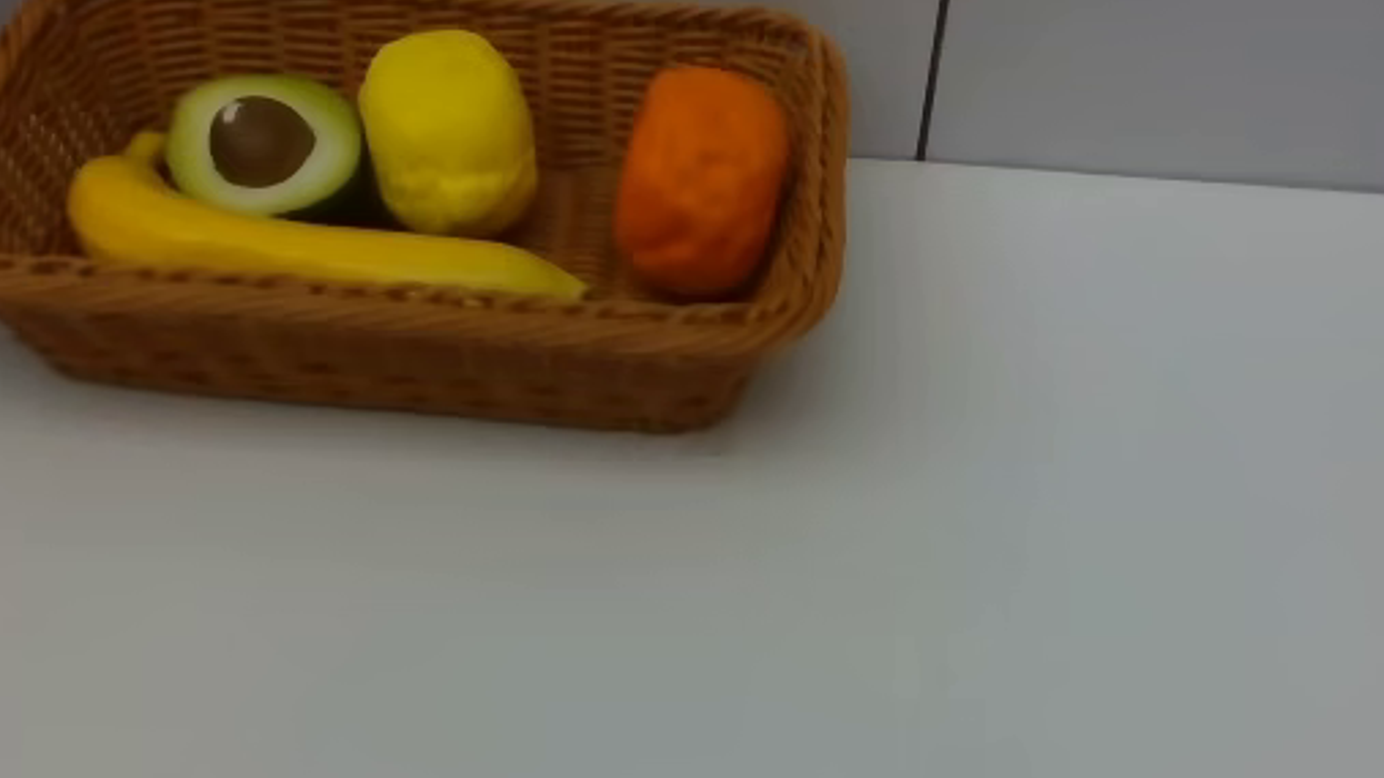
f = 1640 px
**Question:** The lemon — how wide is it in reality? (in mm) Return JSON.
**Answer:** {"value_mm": 55}

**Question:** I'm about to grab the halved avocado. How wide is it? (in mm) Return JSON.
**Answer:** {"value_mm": 68}

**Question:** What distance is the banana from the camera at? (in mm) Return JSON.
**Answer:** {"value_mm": 542}

